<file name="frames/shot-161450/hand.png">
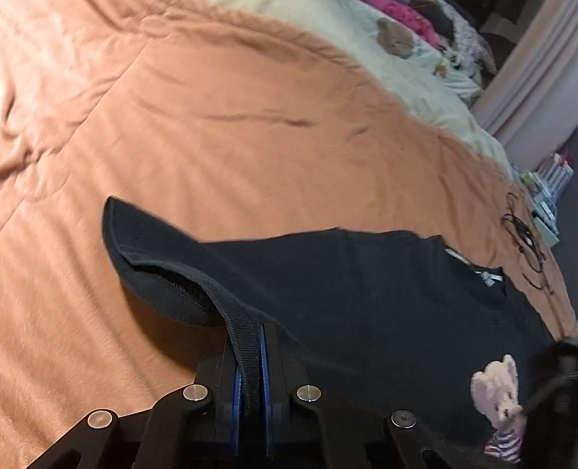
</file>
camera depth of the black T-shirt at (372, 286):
0.268 m.
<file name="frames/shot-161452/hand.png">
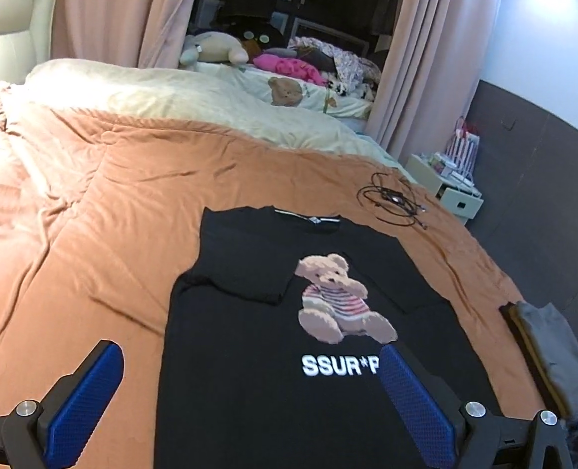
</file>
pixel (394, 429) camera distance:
0.337 m.
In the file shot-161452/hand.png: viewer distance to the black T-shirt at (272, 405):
0.328 m.
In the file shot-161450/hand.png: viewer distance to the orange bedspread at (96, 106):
0.260 m.
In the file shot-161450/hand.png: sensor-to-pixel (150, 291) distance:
0.140 m.
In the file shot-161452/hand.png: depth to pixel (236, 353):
0.376 m.
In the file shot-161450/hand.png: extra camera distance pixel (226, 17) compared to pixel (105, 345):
0.272 m.
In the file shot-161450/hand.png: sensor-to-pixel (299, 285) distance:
0.233 m.
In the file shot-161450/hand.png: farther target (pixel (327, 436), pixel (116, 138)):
Pixel (116, 138).
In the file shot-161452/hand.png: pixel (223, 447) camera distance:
0.267 m.
